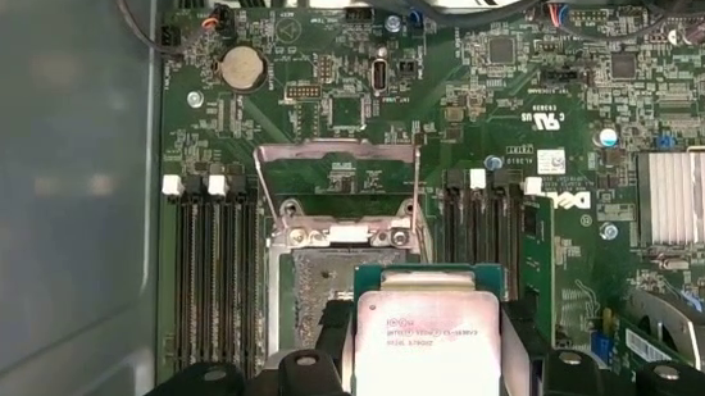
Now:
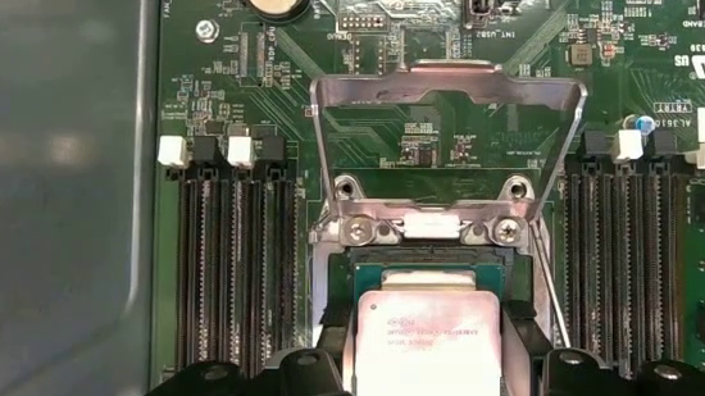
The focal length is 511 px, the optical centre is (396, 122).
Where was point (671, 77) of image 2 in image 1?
[518, 128]
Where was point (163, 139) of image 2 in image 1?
[165, 176]
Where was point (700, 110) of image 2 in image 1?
[539, 152]
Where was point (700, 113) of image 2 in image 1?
[539, 154]
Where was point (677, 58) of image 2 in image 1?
[523, 115]
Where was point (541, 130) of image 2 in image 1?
[427, 167]
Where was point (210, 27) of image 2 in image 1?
[197, 96]
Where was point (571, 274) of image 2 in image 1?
hidden
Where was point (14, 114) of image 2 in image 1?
[76, 170]
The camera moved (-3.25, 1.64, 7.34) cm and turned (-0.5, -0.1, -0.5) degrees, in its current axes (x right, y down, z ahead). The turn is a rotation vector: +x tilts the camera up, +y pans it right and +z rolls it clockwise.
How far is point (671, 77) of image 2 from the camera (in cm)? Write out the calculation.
Same point in image 1: (518, 128)
Lens distortion: small
Corrected for the turn = (518, 128) rotated by (0.5, 0.1, 0.5) degrees = (519, 125)
Shift in x = 519 − 671 = -152 px
Pixels from centre = 519 − 396 = 123 px
Depth = (focal length × move right − pixels from centre × move ahead) / shift = (511 × (-3.25) − 123 × 7.34) / (-152) = (-1660.75 − 902.82) / (-152) = -2563.57 / (-152) = 16.9 cm
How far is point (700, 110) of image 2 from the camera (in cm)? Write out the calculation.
Same point in image 1: (539, 152)
Lens distortion: small
Corrected for the turn = (539, 152) rotated by (0.5, 0.1, 0.5) degrees = (540, 149)
Shift in x = 540 − 700 = -160 px
Pixels from centre = 540 − 396 = 144 px
Depth = (focal length × move right − pixels from centre × move ahead) / shift = (511 × (-3.25) − 144 × 7.34) / (-160) = (-1660.75 − 1056.96) / (-160) = -2717.71 / (-160) = 17.0 cm
